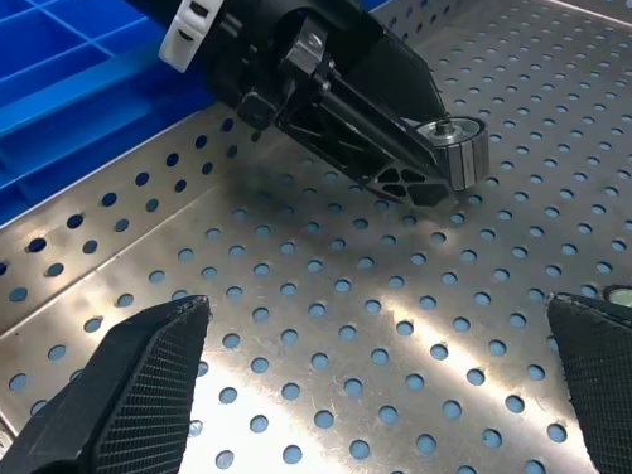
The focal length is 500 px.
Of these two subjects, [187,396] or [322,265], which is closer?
[187,396]

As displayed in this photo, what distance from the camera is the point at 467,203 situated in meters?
0.245

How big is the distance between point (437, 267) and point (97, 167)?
0.154 meters

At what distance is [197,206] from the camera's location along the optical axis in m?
0.240

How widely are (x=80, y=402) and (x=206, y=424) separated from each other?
0.121m

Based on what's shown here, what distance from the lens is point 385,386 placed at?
18.5 centimetres

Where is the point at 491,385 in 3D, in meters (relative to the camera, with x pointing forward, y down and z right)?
(0.184, 0.056, 0.066)

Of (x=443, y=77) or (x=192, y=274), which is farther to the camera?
(x=443, y=77)

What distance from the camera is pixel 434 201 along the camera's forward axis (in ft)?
0.722

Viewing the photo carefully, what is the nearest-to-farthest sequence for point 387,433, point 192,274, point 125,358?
1. point 125,358
2. point 387,433
3. point 192,274

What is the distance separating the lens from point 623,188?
0.833 feet

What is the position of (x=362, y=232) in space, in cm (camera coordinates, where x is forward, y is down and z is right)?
(23.0, -0.2, 2.1)

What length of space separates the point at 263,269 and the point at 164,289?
43 millimetres

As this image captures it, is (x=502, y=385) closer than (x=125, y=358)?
No

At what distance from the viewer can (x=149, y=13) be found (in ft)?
0.557

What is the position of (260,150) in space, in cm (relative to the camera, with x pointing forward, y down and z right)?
(26.1, -4.5, -2.9)

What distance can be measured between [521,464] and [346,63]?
0.550ft

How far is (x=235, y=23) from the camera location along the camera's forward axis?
0.156 m

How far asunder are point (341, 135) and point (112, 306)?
11.7cm

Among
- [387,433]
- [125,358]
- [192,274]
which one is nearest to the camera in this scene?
[125,358]

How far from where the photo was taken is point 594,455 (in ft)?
0.272

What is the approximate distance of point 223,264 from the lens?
0.724 feet

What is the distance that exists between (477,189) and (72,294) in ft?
0.642
